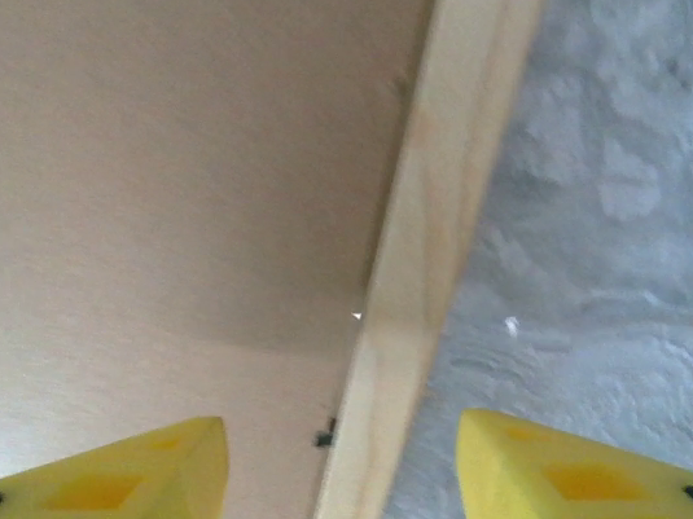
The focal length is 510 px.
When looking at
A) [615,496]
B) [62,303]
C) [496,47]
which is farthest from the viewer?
[62,303]

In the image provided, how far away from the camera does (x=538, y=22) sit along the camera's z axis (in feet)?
0.292

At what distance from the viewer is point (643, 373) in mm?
116

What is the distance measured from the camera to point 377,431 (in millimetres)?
125

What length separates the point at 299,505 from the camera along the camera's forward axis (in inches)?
5.49

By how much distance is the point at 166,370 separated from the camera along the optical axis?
12.8 cm

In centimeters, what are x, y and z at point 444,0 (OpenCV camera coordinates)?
(1.7, -4.5, 8.7)

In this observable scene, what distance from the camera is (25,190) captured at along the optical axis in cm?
10.8

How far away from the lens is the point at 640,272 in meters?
0.106

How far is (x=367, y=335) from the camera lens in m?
0.114

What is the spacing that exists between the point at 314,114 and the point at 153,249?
0.048m

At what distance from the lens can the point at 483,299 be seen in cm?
11.3

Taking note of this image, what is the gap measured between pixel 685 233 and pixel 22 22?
0.450ft

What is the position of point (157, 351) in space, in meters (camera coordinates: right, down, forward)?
(-0.047, 0.023, 0.125)

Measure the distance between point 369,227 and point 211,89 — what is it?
0.043 metres

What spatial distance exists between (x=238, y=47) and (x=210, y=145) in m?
0.020

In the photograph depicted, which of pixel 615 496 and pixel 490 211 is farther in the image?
pixel 490 211

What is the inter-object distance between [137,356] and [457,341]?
7.9cm

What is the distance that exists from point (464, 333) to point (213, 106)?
7.4cm

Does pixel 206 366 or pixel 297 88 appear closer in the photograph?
pixel 297 88

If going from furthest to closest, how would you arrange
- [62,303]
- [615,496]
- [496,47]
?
[62,303] > [496,47] > [615,496]

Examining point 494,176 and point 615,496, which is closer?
point 615,496

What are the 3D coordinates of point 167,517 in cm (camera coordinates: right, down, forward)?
(-2.3, 3.4, 6.6)
